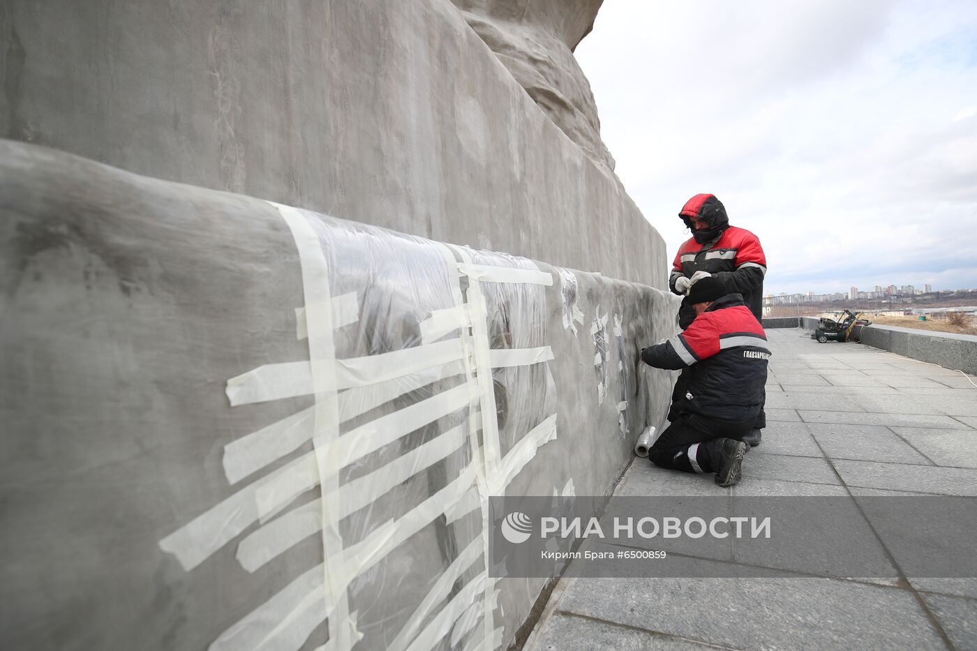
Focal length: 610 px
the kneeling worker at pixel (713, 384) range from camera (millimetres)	3526
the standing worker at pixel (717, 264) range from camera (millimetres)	4168
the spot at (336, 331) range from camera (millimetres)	1312
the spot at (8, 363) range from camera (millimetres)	942
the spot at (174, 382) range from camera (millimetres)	1081
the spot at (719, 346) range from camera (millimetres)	3546
